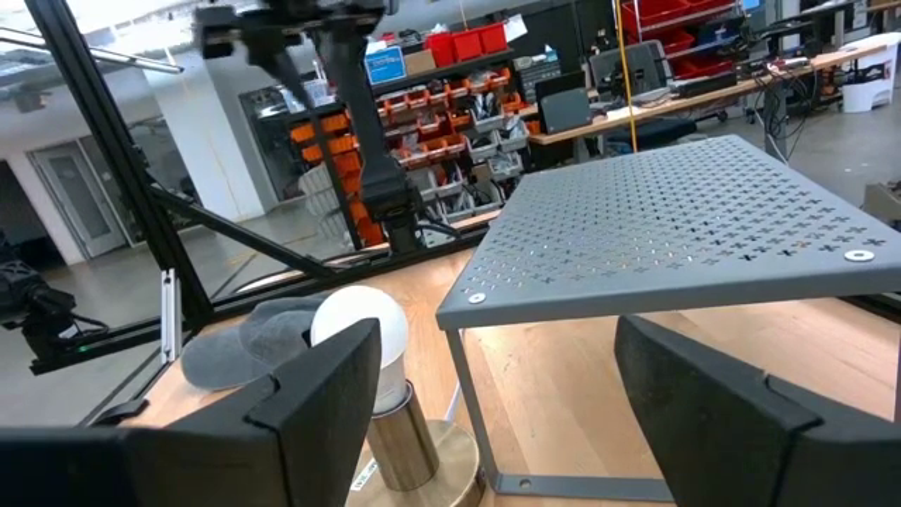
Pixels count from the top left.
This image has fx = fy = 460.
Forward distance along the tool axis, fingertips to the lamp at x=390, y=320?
Close to 0.145 m.
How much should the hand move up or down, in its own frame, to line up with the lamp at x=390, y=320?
Shift 0.074 m down.
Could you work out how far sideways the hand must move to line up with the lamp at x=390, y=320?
Looks like 0.046 m to the left.
